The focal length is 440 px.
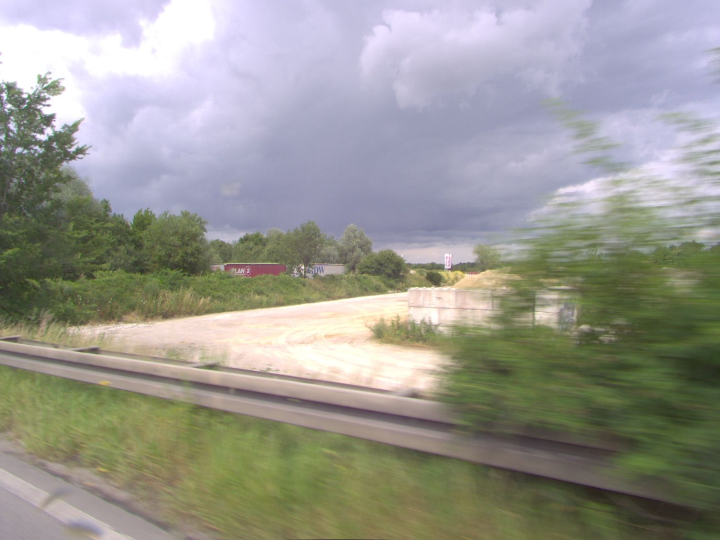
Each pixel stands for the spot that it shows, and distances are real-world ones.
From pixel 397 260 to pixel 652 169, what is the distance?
255 feet

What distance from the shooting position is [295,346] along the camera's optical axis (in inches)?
787

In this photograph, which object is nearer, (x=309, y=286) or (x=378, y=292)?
(x=309, y=286)

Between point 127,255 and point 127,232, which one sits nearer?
point 127,255

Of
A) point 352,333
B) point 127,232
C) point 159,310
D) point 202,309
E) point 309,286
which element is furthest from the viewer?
point 309,286

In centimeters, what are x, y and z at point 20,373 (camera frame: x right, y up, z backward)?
(-444, -129, -551)

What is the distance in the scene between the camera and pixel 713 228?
6.51 ft

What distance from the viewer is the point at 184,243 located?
167 feet

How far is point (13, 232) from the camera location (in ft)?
40.4

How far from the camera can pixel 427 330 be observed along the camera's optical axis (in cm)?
2038

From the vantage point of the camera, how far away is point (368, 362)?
52.7 ft

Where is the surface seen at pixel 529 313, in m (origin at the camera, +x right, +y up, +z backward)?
(1.04, -0.26, -2.78)

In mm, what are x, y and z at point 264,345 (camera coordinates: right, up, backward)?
(-4392, -3367, -20042)

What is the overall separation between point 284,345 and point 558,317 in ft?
60.8

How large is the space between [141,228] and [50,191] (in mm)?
44685

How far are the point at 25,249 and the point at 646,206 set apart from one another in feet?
50.7

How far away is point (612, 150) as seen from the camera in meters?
2.51

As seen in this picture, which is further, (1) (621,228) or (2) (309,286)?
(2) (309,286)

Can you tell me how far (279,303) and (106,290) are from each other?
722 inches

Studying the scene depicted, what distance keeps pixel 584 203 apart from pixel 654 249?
359 millimetres

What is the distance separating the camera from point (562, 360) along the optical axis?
1660cm

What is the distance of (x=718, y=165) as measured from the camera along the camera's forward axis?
7.27 ft

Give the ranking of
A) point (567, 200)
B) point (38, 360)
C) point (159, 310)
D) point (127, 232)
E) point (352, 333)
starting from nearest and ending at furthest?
point (567, 200), point (38, 360), point (352, 333), point (159, 310), point (127, 232)
